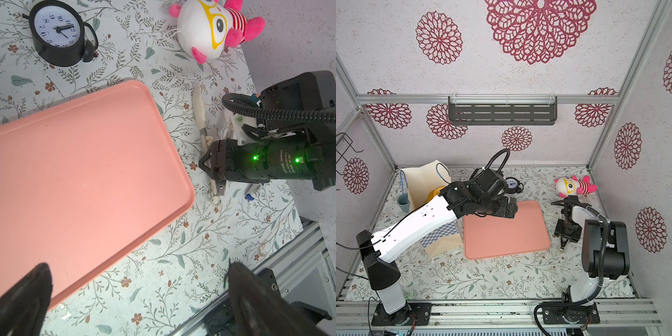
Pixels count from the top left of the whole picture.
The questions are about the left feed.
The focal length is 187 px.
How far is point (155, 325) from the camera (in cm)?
34.2
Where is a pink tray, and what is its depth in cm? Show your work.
Location: (52, 174)
Edges: (24, 117), (97, 276)
Size in pixels = √((97 − 24)² + (276 − 117)²) = 175 px
Real size ≈ 27.0 cm
Distance from the camera = focal length × real size / size in pixels = 187 × 27.0 / 175 = 28.9 cm
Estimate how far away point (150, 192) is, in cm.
36.5
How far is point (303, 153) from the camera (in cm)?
21.9
